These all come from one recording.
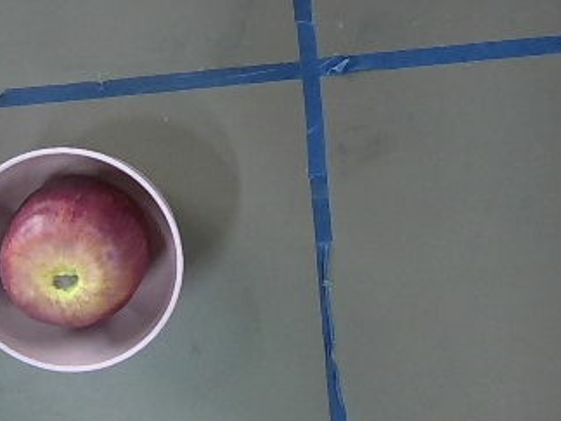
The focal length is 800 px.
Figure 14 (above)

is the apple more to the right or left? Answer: left
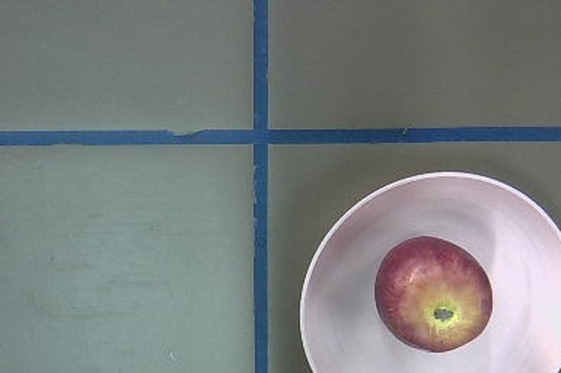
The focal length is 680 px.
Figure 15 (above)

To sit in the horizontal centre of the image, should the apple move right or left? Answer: left
